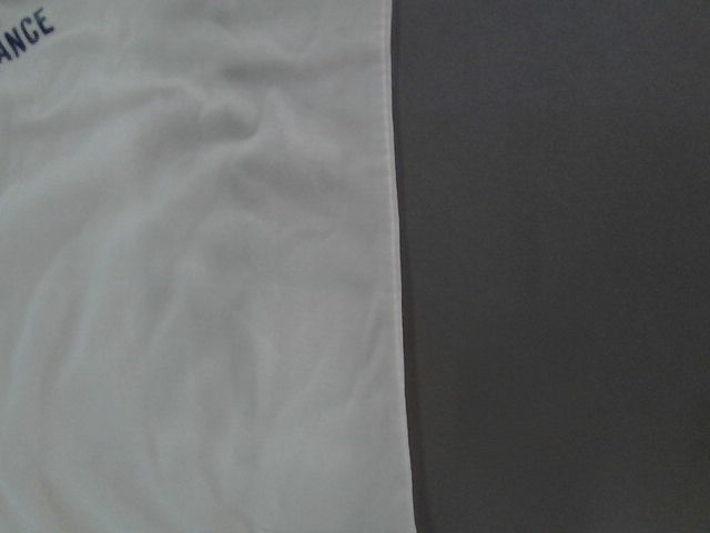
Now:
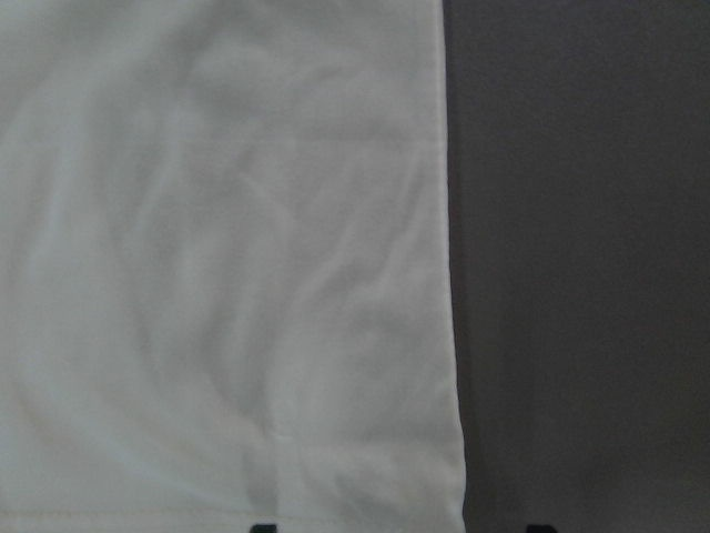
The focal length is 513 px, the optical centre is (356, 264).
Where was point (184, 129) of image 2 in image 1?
[190, 275]
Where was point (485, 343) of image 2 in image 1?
[436, 459]
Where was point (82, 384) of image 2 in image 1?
[99, 482]
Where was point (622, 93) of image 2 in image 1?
[543, 258]
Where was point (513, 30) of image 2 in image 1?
[453, 205]
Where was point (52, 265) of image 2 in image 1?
[79, 381]
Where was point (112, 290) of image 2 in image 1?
[127, 404]
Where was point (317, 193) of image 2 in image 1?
[297, 330]
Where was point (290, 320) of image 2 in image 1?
[273, 434]
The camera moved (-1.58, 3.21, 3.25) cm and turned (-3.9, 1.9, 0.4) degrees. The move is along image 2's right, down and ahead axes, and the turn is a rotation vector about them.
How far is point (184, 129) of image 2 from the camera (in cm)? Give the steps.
Same point in image 1: (190, 275)
Lens distortion: small
Corrected for the turn = (190, 275) rotated by (3.9, -1.9, -0.4) degrees = (171, 241)
Disparity in y = 241 - 129 = 112 px
Pixels from centre = 241 - 264 = -23 px
Depth = (focal length * move down - pixels from centre * move ahead) / disparity = (513 * 3.21 - (-23) * 3.25) / 112 = (1646.73 - (-74.75)) / 112 = 1721.48 / 112 = 15.4 cm
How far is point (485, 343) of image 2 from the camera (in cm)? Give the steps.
Same point in image 1: (436, 459)
Lens distortion: small
Corrected for the turn = (436, 459) rotated by (3.9, -1.9, -0.4) degrees = (418, 419)
Disparity in y = 419 - 343 = 76 px
Pixels from centre = 419 - 264 = 155 px
Depth = (focal length * move down - pixels from centre * move ahead) / disparity = (513 * 3.21 - 155 * 3.25) / 76 = (1646.73 - 503.75) / 76 = 1142.98 / 76 = 15.0 cm
